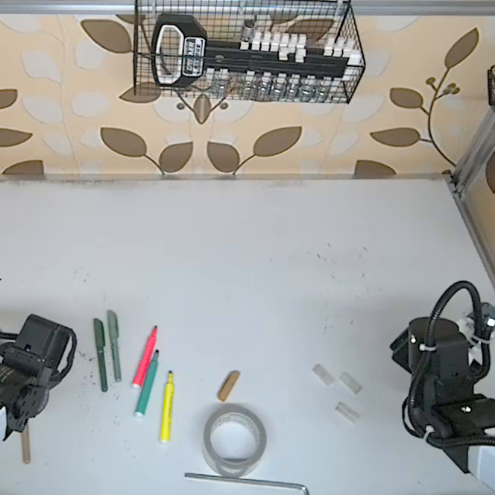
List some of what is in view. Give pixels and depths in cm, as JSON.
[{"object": "metal hex key", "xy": [253, 481], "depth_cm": 82.3}, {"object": "black socket holder tool", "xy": [183, 55], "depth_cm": 85.2}, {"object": "yellow highlighter pen", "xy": [167, 409], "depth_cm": 89.0}, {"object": "clear tape roll", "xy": [235, 439], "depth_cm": 86.3}, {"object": "teal highlighter pen", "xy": [153, 368], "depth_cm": 93.8}, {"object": "pink highlighter pen", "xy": [140, 374], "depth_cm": 92.4}]
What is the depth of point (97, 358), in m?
0.950
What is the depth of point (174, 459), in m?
0.854
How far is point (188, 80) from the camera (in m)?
0.893
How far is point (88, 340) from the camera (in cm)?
97.3
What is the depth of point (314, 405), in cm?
89.8
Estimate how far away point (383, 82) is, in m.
1.061
